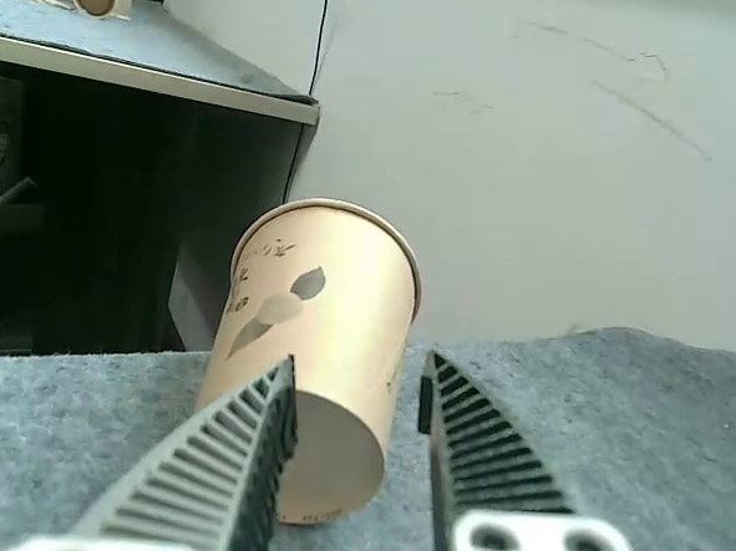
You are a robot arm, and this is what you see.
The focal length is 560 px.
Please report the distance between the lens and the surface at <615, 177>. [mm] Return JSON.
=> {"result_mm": 397}
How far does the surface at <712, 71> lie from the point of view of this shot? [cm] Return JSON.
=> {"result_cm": 35.2}
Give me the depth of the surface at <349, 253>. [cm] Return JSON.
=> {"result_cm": 16.8}
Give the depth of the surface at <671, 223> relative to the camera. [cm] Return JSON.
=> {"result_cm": 36.8}
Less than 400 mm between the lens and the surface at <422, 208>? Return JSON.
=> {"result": false}
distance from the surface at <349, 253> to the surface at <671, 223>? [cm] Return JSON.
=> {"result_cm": 28.3}
